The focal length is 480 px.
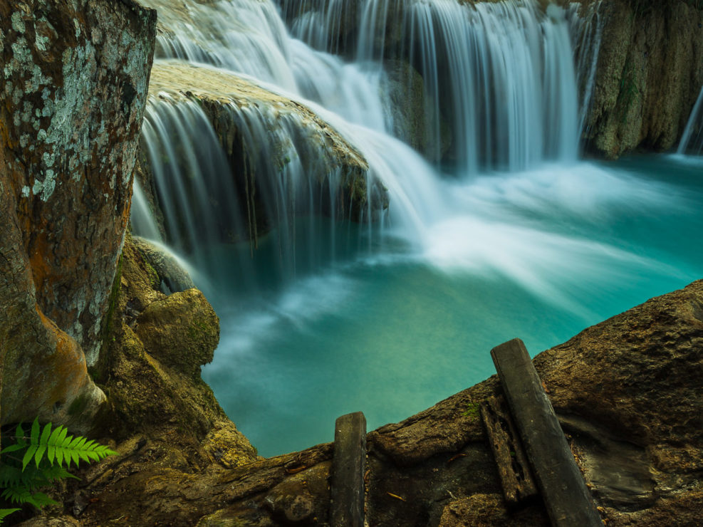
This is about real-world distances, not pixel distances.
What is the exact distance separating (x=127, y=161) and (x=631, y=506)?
2.33 meters

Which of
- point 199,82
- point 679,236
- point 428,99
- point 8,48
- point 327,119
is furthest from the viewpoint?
point 428,99

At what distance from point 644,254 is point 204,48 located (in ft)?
27.4

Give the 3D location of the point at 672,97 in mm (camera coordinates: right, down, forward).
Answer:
(8747, -4519, 13203)

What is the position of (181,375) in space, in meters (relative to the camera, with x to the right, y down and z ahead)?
(-1.03, 0.68, 2.95)

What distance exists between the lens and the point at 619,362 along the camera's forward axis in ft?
6.20

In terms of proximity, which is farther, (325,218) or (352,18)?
(352,18)

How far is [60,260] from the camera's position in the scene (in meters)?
1.92

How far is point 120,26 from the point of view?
6.14 ft

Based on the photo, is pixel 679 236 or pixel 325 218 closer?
pixel 325 218

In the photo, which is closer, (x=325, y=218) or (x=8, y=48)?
(x=8, y=48)

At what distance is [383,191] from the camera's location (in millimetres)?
7344

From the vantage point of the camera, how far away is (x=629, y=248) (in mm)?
8922

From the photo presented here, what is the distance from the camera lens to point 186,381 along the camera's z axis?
2947mm

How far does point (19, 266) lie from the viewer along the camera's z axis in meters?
1.60

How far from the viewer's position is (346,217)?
710 centimetres

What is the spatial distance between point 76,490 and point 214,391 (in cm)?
301

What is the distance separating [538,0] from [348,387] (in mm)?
11730

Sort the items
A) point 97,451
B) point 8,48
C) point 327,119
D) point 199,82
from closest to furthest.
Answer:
point 8,48, point 97,451, point 199,82, point 327,119

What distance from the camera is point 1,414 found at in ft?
5.80

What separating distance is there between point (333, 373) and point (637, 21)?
12257mm

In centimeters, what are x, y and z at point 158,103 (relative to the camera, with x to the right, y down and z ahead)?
(-206, -171, 517)

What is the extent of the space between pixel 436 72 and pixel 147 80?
10.4 metres
